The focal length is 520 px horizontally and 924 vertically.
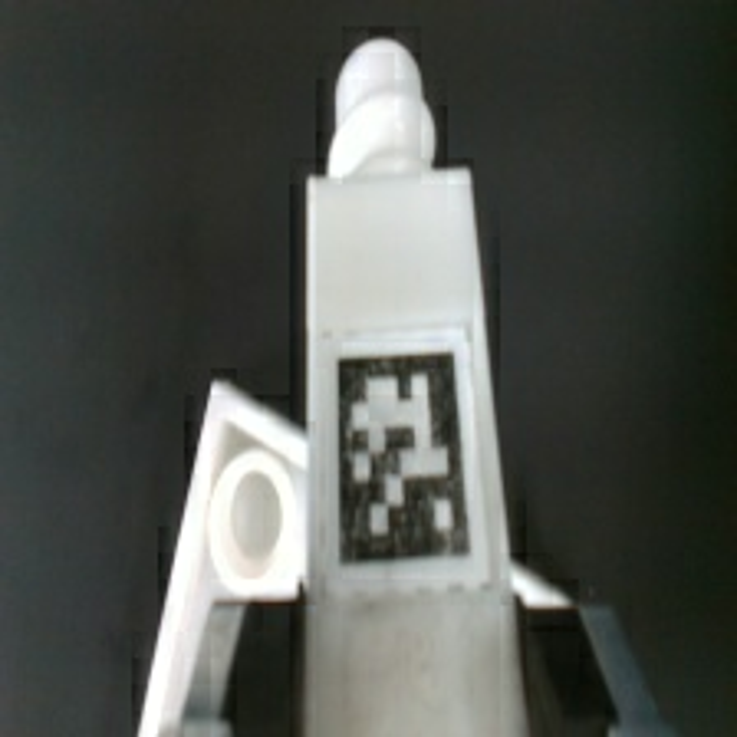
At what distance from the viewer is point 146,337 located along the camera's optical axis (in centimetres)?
23.7

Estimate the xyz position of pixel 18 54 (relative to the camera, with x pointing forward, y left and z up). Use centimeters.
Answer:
(23.6, 16.2, 7.9)

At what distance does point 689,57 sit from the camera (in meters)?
0.26

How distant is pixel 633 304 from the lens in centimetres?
25.3

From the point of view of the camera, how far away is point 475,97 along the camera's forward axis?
25.0 cm

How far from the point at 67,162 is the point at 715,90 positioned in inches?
12.29

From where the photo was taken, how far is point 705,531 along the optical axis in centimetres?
25.3

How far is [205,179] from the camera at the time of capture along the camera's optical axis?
240mm

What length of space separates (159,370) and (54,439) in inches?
1.91

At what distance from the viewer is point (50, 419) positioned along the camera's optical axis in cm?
23.3

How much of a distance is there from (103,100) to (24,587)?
127 mm

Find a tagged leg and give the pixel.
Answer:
(396, 363)

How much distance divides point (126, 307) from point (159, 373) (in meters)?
0.02

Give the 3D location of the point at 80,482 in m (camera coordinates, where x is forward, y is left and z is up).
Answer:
(0.233, 0.131, -0.030)

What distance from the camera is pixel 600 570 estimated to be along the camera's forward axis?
0.810ft
